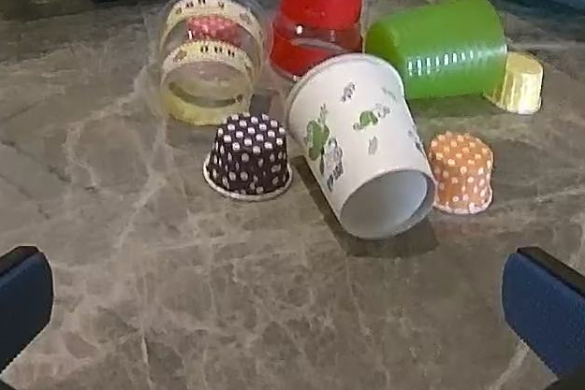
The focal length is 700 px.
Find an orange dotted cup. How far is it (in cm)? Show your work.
Pixel: (460, 172)
Edges: (460, 133), (460, 215)
Span in pixels = 215 - 133 = 82 px
True span ≈ 4.8 cm
Depth = focal length * true span / span in pixels = 700 * 4.8 / 82 = 41.0 cm
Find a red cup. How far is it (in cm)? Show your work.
Pixel: (320, 21)
Edges: (273, 20), (360, 24)
Span in pixels = sqrt((360 - 273)^2 + (24 - 20)^2) = 87 px
True span ≈ 6.0 cm
Depth = focal length * true span / span in pixels = 700 * 6.0 / 87 = 48.3 cm
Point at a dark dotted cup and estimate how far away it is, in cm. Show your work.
Pixel: (247, 156)
Edges: (247, 112), (247, 201)
Span in pixels = 201 - 112 = 89 px
True span ≈ 4.9 cm
Depth = focal length * true span / span in pixels = 700 * 4.9 / 89 = 38.5 cm
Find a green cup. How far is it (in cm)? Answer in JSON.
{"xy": [437, 49], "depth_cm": 45.7}
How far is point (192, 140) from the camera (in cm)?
41.7
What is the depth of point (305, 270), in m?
0.33
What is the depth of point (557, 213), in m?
0.39
